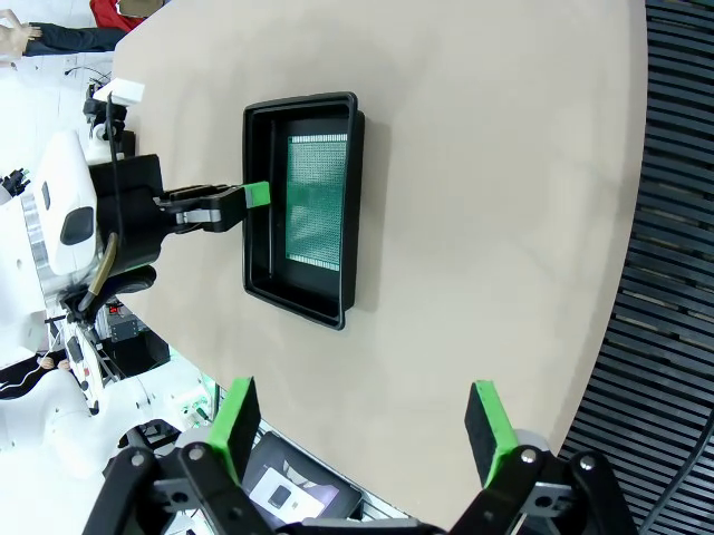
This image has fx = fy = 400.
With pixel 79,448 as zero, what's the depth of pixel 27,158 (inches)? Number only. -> 65.3
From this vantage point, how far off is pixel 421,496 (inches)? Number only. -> 13.5
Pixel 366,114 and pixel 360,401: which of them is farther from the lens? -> pixel 360,401
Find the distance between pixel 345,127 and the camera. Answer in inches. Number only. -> 12.7
